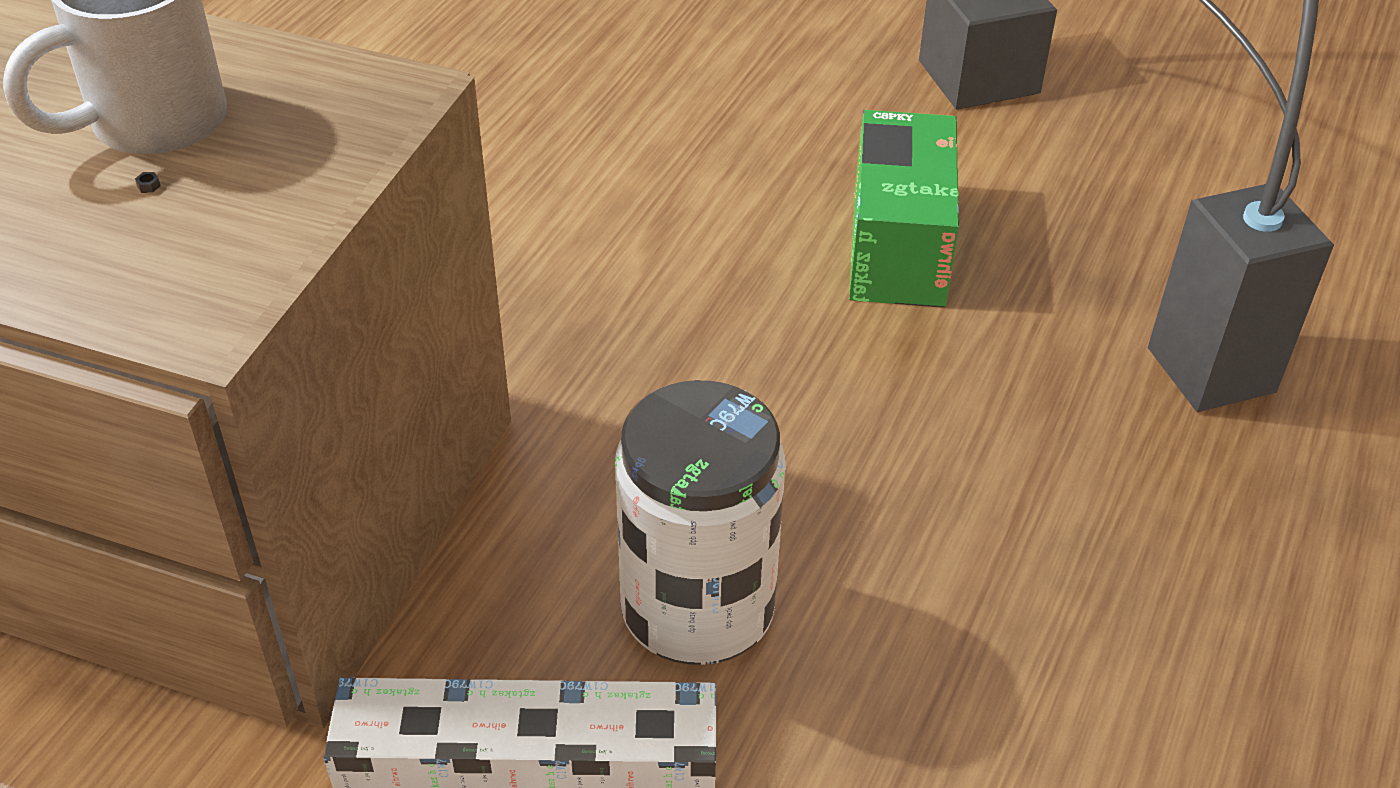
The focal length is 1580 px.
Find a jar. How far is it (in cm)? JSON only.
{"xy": [699, 520], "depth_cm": 78.2}
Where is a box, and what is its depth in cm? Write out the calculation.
Pixel: (521, 734)
Opposite edges: (328, 733), (715, 733)
Span in pixels = 715 − 328 = 387 px
True span ≈ 19.6 cm
Depth = focal length × true span ÷ span in pixels = 1580 × 19.6 ÷ 387 = 80.0 cm
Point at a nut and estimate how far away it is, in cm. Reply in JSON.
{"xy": [147, 182], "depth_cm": 74.5}
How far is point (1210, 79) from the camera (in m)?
1.278
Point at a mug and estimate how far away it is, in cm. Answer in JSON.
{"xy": [128, 73], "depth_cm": 73.5}
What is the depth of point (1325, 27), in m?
1.334
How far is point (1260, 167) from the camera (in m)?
1.197
